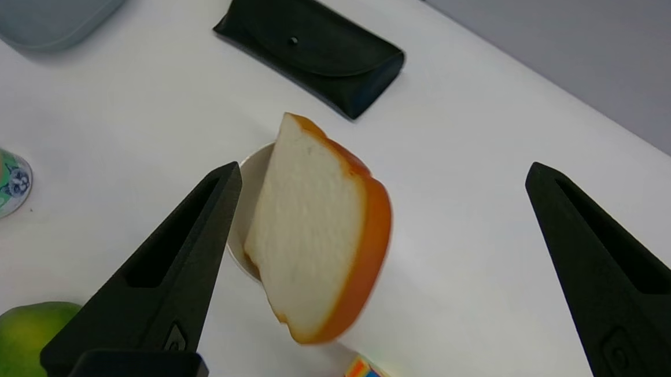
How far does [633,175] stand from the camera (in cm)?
35.9

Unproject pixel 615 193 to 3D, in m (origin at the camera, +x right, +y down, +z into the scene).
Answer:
(0.273, 0.005, 0.354)

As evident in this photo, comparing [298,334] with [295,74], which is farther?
[295,74]

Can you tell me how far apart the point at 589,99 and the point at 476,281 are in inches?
8.80

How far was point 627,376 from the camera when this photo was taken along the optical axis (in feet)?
0.241

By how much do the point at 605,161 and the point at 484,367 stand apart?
0.235 metres

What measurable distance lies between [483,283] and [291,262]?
0.635 feet

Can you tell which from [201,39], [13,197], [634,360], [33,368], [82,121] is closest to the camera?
[634,360]

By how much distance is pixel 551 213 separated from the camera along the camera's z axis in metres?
0.106

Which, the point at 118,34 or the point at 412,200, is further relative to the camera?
the point at 118,34

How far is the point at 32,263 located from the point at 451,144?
0.379 m

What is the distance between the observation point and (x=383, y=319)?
1.026ft

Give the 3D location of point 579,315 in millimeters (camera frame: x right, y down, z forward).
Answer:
(62, 32, 92)

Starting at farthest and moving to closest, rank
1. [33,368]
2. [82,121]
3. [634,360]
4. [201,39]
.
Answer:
1. [201,39]
2. [82,121]
3. [33,368]
4. [634,360]

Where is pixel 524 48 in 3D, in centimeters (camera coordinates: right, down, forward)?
(18.7, -13.8, 36.4)

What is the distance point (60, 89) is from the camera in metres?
0.363

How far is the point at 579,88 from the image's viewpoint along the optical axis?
36.7 centimetres

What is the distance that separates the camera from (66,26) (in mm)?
369

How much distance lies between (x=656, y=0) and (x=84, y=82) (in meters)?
0.477

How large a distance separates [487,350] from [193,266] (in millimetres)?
297

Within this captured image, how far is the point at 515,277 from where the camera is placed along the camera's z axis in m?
0.328

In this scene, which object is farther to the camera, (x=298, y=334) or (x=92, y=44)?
(x=92, y=44)

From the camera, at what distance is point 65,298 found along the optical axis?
308mm
